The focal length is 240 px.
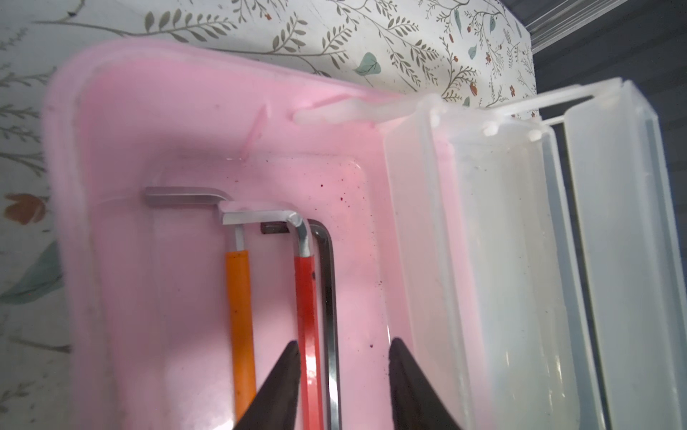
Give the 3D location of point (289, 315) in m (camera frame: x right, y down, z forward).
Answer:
(-0.033, 0.056, 0.145)

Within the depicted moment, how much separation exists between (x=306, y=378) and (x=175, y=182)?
124mm

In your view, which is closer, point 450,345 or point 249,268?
point 450,345

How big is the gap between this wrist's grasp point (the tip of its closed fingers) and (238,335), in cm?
6.0

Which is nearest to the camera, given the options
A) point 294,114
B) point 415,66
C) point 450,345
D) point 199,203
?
point 450,345

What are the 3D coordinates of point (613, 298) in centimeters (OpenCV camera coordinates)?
(12.3, 3.5, 11.0)

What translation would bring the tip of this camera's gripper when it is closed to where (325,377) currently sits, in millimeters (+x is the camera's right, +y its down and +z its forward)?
(-11, 46, 60)

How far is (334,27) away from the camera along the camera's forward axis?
192 millimetres

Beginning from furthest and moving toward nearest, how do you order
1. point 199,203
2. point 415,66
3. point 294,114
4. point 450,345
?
point 415,66 > point 199,203 > point 294,114 > point 450,345

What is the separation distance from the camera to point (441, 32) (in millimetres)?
276

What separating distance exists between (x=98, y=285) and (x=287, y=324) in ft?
0.334

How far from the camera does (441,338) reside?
8.6cm

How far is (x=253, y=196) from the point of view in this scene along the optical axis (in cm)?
14.0

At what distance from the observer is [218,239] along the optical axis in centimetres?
12.9

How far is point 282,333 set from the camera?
0.142 m

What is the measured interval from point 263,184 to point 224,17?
98 millimetres

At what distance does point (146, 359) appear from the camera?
10.9 centimetres

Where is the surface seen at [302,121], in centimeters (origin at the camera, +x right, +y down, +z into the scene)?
(-1.8, -3.9, 10.7)

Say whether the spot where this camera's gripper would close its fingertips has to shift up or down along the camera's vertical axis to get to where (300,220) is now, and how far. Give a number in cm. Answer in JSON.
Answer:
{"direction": "up", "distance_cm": 4.8}

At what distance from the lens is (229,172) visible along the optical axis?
0.136 meters

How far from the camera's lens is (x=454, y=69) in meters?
0.285

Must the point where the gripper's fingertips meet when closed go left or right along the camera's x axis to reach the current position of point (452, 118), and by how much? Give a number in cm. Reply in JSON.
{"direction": "right", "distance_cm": 4.7}

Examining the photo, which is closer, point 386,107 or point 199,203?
point 386,107

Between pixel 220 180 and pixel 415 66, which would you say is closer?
pixel 220 180

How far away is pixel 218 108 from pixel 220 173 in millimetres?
50

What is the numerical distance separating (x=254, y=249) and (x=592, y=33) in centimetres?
64.9
